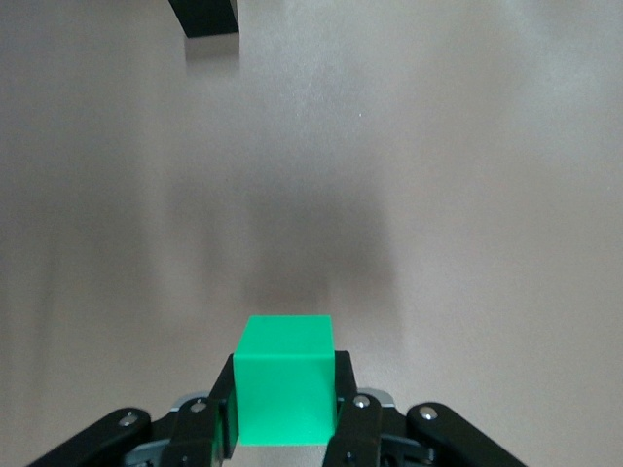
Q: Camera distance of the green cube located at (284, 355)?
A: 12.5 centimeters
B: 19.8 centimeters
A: A
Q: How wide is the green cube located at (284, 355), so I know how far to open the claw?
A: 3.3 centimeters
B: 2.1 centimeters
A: A
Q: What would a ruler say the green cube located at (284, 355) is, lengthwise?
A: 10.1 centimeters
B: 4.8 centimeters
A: B
